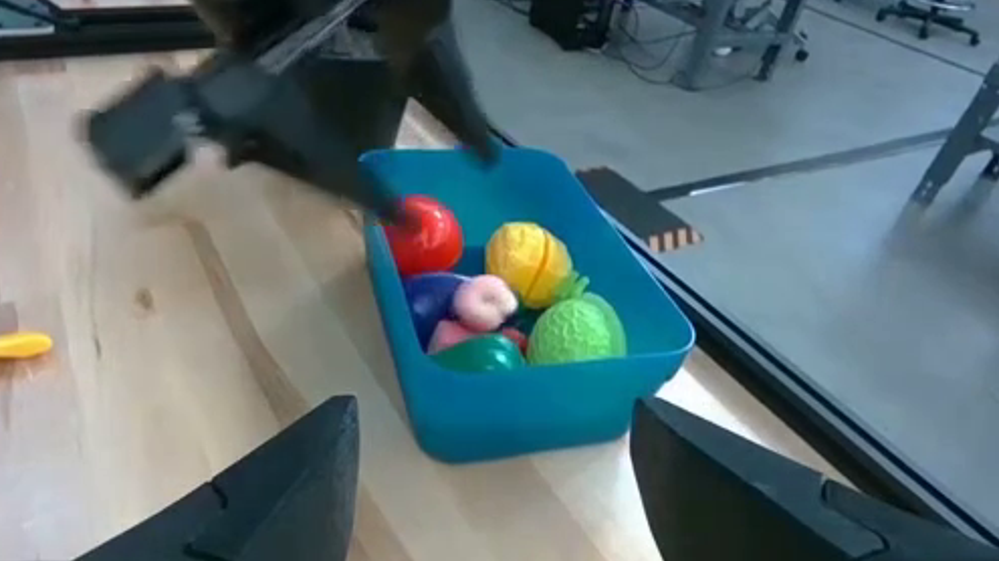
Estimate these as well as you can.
Question: If the camera were rotated 180 degrees about its viewing axis, would the bright green rounded toy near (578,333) appear to the right of the gripper?
Answer: no

Question: Would you agree or disagree with calling it a mistake to say the bright green rounded toy is right of the gripper from the camera's view?
Answer: disagree

